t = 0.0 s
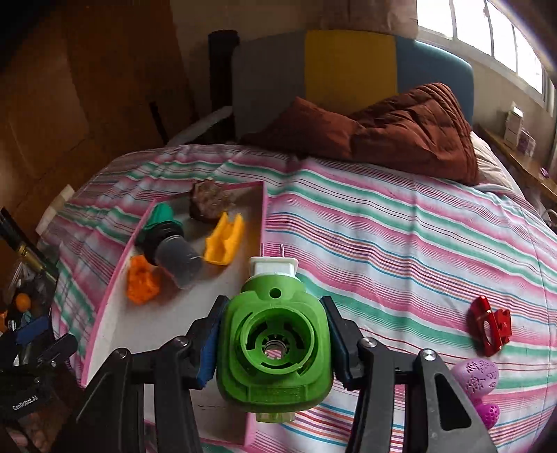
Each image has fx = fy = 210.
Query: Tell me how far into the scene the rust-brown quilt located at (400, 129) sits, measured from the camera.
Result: Around 30.3 cm
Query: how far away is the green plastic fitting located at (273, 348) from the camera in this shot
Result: Around 8.7 cm
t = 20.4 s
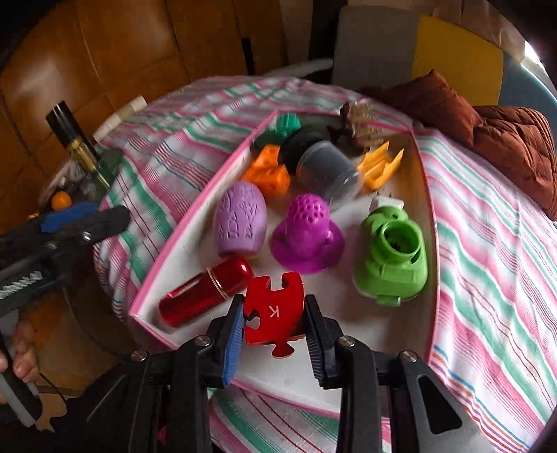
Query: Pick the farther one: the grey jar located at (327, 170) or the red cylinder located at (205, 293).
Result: The grey jar
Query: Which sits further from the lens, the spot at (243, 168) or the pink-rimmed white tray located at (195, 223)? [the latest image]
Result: The spot at (243, 168)
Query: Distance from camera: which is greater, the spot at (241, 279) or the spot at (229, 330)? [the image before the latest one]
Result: The spot at (241, 279)
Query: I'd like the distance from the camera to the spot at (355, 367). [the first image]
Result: Around 6.7 cm
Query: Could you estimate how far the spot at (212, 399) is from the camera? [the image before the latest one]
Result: Around 14.1 cm
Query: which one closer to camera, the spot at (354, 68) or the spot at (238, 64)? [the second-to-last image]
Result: The spot at (354, 68)
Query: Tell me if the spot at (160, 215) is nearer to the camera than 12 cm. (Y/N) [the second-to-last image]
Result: N
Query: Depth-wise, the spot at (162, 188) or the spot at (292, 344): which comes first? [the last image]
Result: The spot at (292, 344)
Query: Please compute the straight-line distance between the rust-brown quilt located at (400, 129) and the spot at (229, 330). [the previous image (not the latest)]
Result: Around 41.6 cm
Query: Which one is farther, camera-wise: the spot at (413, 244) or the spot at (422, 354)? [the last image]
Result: The spot at (413, 244)
